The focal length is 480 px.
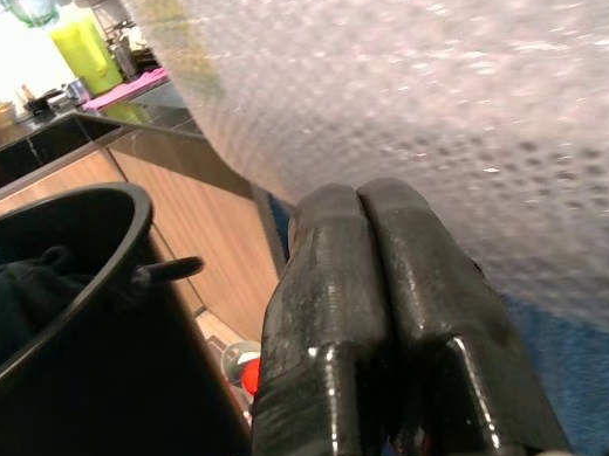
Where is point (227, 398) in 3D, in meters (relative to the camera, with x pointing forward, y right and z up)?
(0.371, -0.059, -0.132)

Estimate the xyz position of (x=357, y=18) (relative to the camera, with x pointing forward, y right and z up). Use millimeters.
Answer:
(143, 16, 65)

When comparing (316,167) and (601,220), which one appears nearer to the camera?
(601,220)

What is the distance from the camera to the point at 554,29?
0.327 ft

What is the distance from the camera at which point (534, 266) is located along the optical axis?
6.34 inches

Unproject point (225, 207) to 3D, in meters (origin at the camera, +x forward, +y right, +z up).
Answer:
(0.942, -0.154, 0.041)

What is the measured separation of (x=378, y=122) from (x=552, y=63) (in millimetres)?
70

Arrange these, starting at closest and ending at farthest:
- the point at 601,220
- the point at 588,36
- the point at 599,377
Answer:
the point at 588,36 < the point at 601,220 < the point at 599,377

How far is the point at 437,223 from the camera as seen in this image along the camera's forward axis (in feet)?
0.246

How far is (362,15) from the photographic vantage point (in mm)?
141

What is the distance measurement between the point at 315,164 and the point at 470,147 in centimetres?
9.2

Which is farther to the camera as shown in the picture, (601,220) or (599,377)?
(599,377)

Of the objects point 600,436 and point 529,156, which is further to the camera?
point 600,436

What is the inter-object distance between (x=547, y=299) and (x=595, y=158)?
2.77 inches

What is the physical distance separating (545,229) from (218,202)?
0.848m

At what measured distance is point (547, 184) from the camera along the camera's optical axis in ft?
0.436

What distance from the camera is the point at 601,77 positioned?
3.93 inches

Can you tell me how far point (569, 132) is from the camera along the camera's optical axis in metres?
0.116

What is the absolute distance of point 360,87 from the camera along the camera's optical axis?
163mm

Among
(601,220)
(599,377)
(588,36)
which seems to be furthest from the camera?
(599,377)

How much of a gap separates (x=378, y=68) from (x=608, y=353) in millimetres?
129

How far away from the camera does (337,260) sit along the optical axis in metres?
0.064

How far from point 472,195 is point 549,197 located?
28mm
